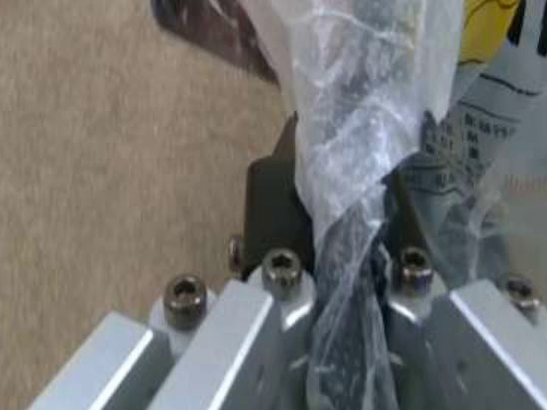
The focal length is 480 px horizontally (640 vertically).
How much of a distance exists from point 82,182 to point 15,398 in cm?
11.2

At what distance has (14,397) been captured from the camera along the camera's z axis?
0.310 metres

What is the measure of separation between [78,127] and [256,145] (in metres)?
0.132

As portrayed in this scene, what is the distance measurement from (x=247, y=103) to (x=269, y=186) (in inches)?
10.65

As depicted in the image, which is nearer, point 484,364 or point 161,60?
point 484,364

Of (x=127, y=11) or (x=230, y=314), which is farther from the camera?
(x=127, y=11)

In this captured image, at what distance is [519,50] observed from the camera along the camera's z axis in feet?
0.596

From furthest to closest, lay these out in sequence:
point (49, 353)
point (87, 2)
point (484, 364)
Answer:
point (87, 2) → point (49, 353) → point (484, 364)

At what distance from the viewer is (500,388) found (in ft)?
0.255

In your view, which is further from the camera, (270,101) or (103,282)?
(270,101)

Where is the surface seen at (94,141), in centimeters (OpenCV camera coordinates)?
(-12.9, -3.5, 34.7)

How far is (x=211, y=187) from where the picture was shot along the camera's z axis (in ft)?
1.200

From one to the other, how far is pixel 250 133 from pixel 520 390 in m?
0.320

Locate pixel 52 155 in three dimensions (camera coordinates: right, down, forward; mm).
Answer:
(-156, -26, 337)

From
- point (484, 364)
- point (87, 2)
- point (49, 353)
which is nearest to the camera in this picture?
point (484, 364)

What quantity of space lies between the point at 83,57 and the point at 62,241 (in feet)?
0.339

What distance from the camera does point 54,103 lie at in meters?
0.343

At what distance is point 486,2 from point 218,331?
12.2 cm

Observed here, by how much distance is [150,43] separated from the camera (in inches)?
14.54

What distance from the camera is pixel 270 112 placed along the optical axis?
39.0cm

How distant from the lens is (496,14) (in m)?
0.156

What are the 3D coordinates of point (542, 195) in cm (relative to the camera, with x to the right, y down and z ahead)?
(13.4, -0.4, 24.1)

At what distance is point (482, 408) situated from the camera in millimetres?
84
